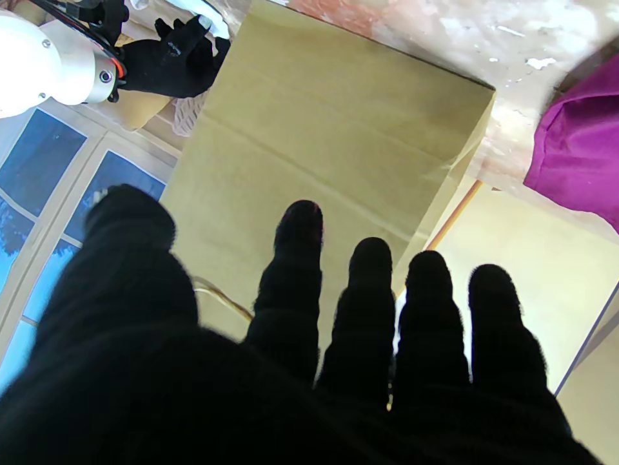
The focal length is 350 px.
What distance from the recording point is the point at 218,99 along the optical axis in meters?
0.306

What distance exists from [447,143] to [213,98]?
0.654ft

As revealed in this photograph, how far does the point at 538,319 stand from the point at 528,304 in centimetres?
2.9

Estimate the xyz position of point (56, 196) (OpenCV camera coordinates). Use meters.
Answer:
(-0.547, -0.080, 0.809)

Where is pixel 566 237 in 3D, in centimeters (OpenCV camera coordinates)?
(42.6, 0.8, 54.7)

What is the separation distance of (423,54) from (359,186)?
101 millimetres

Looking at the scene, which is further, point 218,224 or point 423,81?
point 218,224

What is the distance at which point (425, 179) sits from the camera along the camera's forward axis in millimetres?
231

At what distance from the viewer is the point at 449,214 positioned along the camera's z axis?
63.3 centimetres

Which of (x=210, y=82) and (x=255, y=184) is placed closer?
(x=255, y=184)

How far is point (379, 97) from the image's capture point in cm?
24.7

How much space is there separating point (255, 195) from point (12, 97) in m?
0.217

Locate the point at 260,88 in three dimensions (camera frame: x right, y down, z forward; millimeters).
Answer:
(-39, -117, 288)

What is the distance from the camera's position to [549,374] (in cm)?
55.6

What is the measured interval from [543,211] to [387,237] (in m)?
0.466

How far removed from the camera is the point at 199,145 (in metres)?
0.311

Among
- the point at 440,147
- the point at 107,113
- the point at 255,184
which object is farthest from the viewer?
the point at 107,113

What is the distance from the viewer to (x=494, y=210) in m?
0.599

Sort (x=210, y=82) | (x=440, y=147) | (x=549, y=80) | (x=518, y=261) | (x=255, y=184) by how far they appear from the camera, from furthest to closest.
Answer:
(x=518, y=261), (x=210, y=82), (x=255, y=184), (x=440, y=147), (x=549, y=80)

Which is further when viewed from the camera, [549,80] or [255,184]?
[255,184]

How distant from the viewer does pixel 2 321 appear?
0.782 meters

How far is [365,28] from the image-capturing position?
246 millimetres
